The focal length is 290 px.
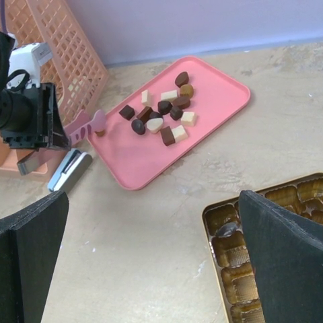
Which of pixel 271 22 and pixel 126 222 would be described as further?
pixel 271 22

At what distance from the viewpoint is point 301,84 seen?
0.539m

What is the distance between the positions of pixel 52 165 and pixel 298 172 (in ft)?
1.485

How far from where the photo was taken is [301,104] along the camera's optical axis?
0.516 m

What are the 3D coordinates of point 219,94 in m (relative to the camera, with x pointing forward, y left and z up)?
(0.586, -0.115, 0.133)

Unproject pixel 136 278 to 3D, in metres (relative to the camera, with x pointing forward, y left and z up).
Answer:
(0.444, 0.038, -0.179)

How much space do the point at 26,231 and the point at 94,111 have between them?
2.046 feet

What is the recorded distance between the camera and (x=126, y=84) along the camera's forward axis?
70.9 centimetres

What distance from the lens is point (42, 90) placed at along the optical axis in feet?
1.394

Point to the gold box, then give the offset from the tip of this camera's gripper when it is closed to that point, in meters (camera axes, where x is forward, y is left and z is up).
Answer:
(295, 202), offset (0.245, -0.185, -0.038)

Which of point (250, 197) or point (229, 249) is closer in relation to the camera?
point (250, 197)

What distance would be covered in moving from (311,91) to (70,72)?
0.481 metres

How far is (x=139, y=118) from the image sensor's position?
0.601 metres

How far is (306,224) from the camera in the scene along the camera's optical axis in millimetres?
96

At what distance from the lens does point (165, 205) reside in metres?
0.496

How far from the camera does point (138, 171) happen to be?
1.810 feet

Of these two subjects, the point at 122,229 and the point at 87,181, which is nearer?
the point at 122,229

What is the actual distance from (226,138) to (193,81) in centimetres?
17.2
